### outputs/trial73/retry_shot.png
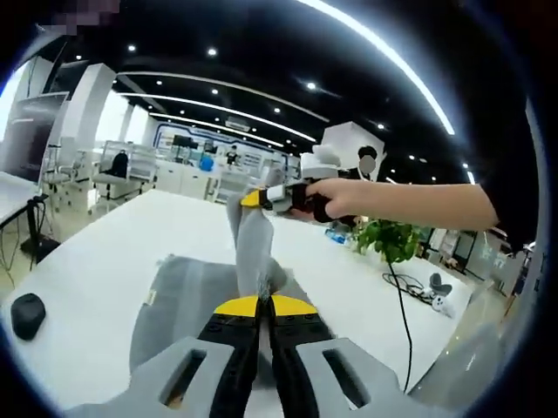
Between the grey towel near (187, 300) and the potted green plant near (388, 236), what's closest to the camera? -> grey towel
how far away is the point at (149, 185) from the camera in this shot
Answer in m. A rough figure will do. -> 2.4
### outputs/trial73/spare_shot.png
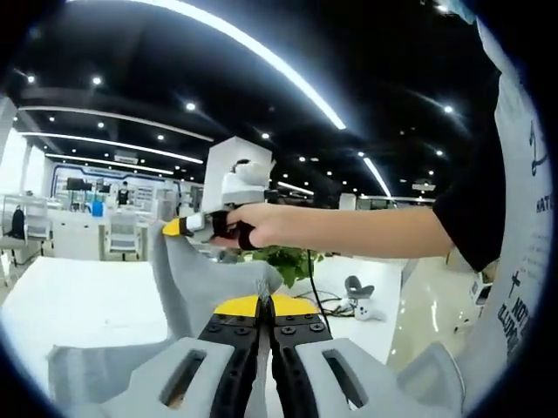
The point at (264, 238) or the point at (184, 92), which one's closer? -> point at (264, 238)
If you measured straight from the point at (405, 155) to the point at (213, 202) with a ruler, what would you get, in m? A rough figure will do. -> 4.7
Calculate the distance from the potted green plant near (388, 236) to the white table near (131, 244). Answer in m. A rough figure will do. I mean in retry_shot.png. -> 1.0
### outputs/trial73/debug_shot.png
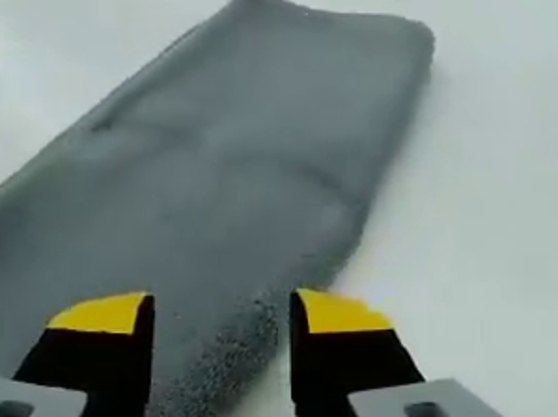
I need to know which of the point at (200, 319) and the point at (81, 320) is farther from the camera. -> point at (200, 319)
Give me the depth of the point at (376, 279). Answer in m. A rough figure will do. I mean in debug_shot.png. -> 0.2
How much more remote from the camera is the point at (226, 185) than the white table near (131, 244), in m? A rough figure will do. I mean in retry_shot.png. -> 2.4
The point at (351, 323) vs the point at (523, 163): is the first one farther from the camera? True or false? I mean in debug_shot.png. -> false
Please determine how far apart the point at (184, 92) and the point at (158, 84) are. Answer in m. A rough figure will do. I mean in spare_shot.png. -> 0.5
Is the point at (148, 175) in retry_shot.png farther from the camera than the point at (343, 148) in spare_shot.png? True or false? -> false
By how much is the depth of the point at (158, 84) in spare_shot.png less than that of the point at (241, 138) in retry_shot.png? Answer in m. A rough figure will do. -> 3.4
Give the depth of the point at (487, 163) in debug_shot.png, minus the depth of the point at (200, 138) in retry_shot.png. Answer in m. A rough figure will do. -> -5.0
